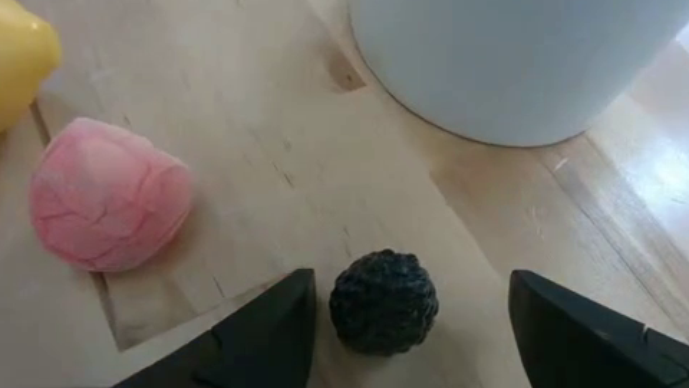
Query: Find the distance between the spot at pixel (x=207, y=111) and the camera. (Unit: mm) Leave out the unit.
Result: 135
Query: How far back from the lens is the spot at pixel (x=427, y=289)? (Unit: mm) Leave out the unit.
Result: 97
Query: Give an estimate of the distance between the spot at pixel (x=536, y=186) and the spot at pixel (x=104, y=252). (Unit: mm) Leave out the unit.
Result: 113
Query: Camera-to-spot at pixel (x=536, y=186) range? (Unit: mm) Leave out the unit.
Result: 136
